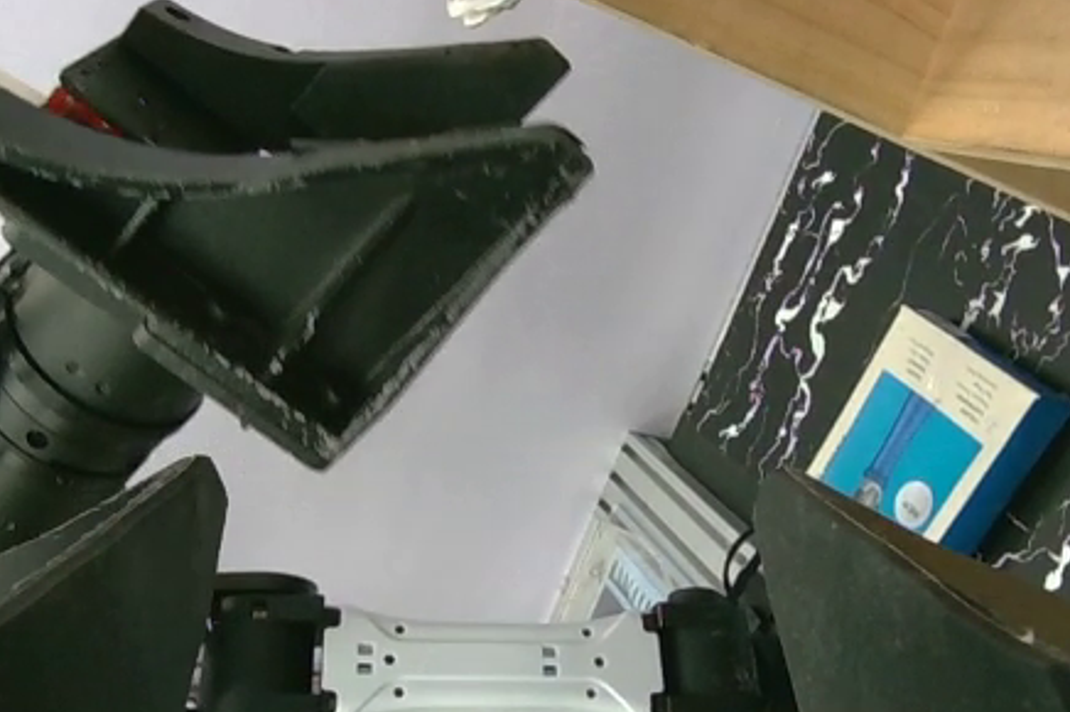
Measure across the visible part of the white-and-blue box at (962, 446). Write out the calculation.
Physical size ≈ 11.3 cm
Endpoints: (858, 387), (1020, 480)
Apparent size = √((1020 − 858)² + (480 − 387)²) = 187 px
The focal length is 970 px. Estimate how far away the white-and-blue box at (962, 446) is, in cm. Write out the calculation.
Depth = focal length × physical size ÷ apparent size = 970 × 11.3 ÷ 187 = 58.6 cm
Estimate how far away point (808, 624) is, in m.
0.124
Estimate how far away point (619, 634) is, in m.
0.560
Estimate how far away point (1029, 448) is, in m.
0.525
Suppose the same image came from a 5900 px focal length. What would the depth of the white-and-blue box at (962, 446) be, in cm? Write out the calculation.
Depth = focal length × physical size ÷ apparent size = 5900 × 11.3 ÷ 187 = 356.5 cm
